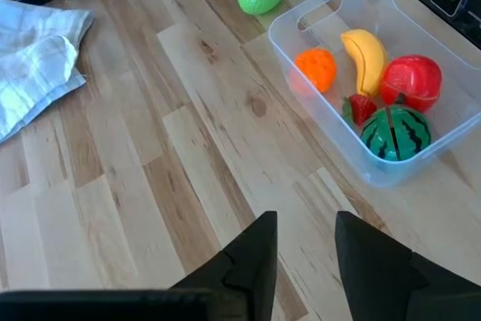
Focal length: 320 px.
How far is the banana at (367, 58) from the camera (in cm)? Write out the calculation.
Real size ≈ 7.2 cm
Edges: (359, 29), (378, 91)
Size in pixels = √((378 − 359)² + (91 − 29)²) = 65 px
Depth = focal length × real size / size in pixels = 320 × 7.2 / 65 = 35.4 cm
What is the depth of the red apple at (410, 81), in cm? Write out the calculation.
Real size ≈ 5.4 cm
Edges: (384, 75), (440, 88)
Size in pixels = √((440 − 384)² + (88 − 75)²) = 57 px
Depth = focal length × real size / size in pixels = 320 × 5.4 / 57 = 30.3 cm
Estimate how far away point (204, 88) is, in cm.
39.7
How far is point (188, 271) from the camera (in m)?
0.307
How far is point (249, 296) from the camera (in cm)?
5.8
